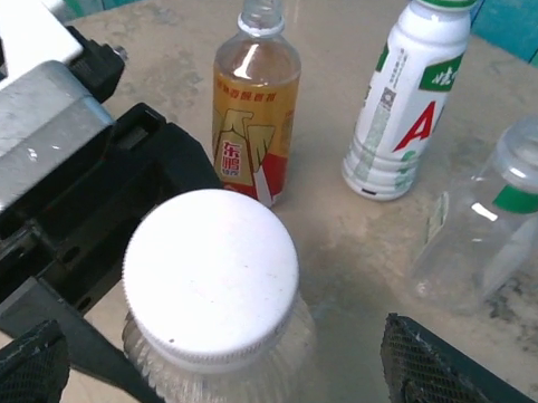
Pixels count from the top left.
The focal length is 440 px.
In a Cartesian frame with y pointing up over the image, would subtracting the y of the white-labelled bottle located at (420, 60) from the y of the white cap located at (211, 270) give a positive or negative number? Negative.
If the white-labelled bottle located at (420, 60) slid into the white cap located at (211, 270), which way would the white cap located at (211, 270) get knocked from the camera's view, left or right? Left.
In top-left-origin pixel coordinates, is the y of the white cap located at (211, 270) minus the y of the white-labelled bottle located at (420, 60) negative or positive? Positive.
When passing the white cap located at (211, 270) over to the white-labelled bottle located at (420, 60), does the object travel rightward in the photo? Yes.
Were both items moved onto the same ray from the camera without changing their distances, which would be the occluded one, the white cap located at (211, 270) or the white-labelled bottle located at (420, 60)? The white-labelled bottle.
